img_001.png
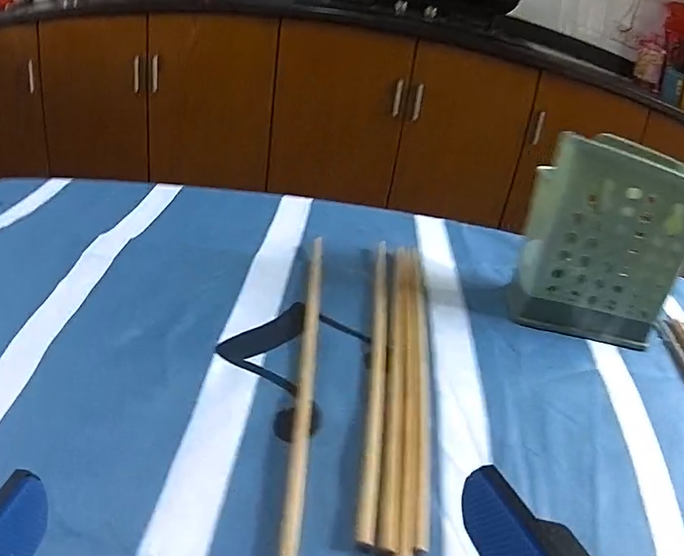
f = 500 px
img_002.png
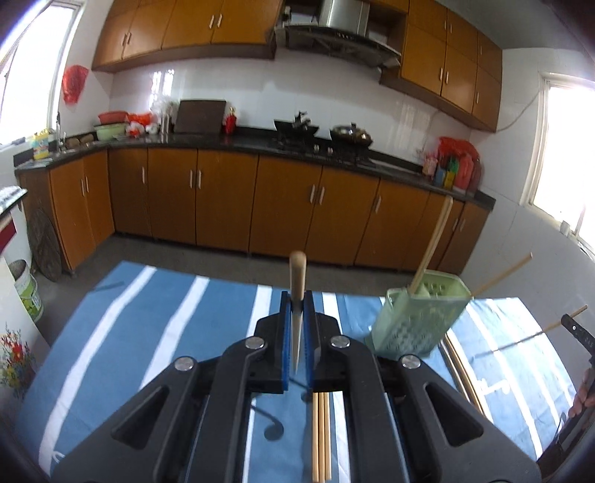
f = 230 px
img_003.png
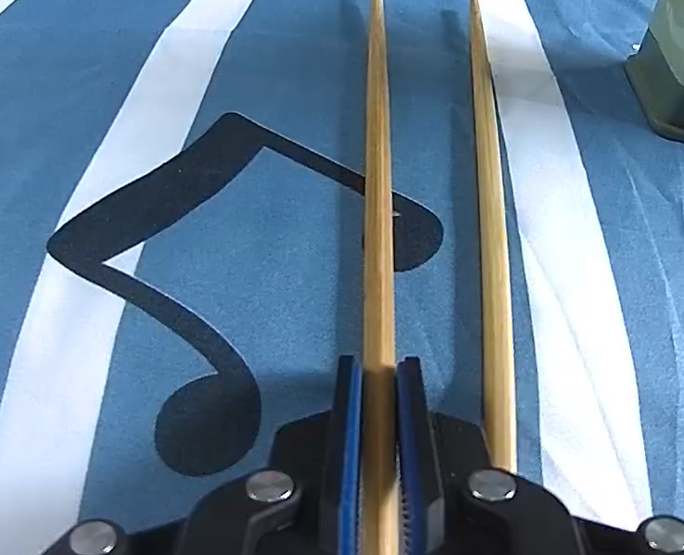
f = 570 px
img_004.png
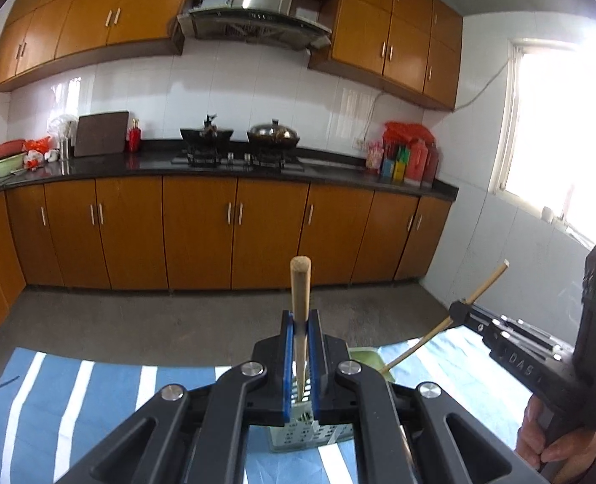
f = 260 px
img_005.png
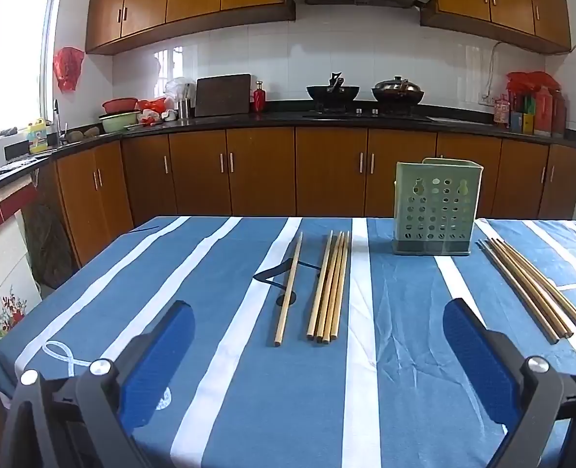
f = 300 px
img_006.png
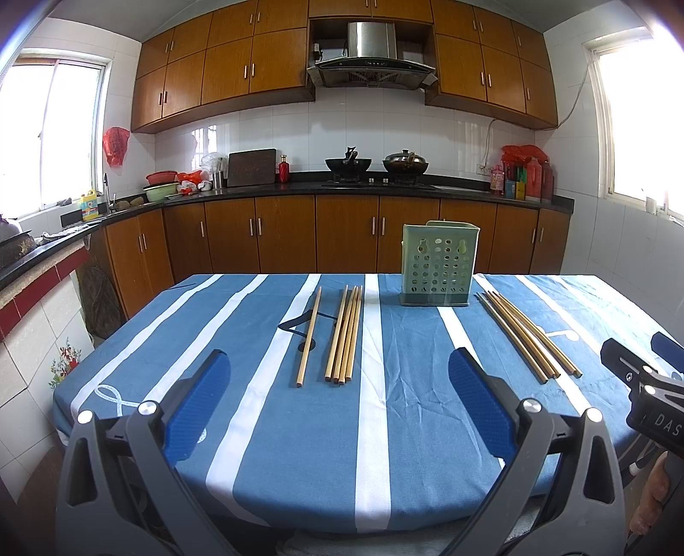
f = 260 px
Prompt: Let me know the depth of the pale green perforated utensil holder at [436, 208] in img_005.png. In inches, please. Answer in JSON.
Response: {"value_in": 15.6}

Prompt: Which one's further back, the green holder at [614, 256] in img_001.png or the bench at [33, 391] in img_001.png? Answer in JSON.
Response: {"value": "green holder"}

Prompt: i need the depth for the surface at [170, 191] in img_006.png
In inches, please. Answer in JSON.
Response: {"value_in": 70.8}

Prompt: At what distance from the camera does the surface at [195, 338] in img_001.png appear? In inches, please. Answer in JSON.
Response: {"value_in": 11.4}

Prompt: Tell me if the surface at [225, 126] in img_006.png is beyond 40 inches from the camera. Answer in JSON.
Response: {"value": true}

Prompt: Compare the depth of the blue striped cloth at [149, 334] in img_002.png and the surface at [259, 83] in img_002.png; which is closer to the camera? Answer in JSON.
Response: {"value": "blue striped cloth at [149, 334] in img_002.png"}

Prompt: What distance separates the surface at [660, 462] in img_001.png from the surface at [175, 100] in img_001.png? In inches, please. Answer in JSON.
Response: {"value_in": 57.2}

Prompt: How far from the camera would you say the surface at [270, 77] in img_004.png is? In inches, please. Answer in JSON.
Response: {"value_in": 59.4}

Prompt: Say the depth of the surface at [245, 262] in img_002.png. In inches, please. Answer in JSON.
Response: {"value_in": 60.8}

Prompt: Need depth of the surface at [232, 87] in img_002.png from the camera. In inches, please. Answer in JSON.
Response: {"value_in": 58.0}

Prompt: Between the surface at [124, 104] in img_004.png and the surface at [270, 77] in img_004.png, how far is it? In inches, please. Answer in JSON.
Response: {"value_in": 40.2}

